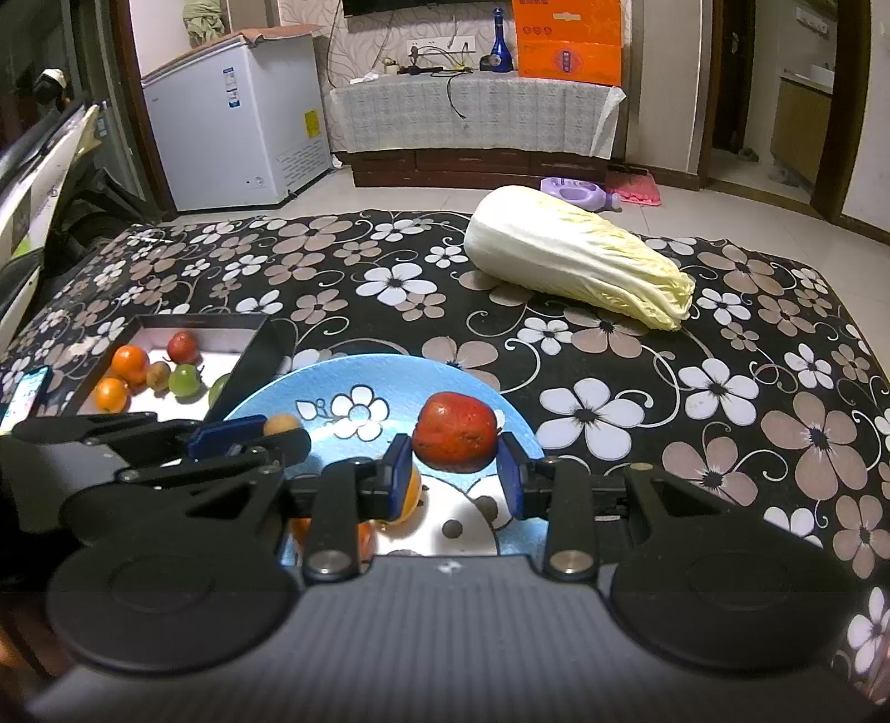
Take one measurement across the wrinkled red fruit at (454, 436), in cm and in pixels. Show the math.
True span ~ 2.8 cm
Endpoints: (449, 471), (462, 394)
Span in pixels = sqrt((462 - 449)**2 + (471 - 394)**2) = 78 px
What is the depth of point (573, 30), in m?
1.149
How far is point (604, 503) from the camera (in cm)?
8.3
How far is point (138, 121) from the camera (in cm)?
149.1
